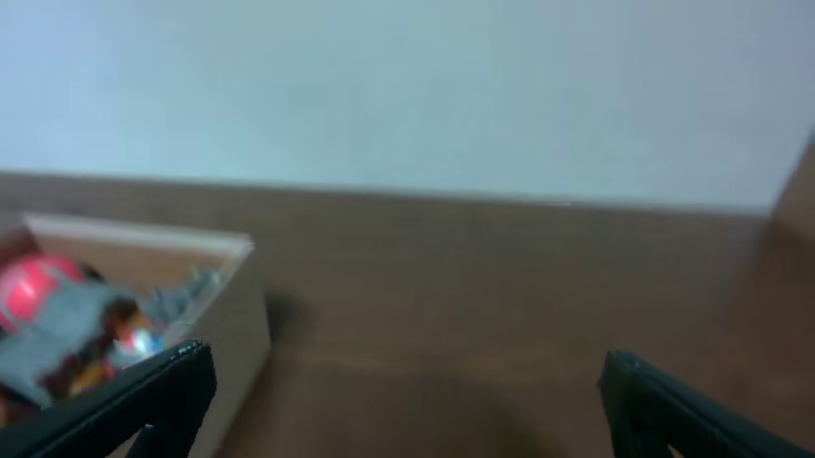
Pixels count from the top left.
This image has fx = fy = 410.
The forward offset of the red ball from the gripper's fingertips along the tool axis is 17 cm.
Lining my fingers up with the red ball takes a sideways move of 25 cm left.
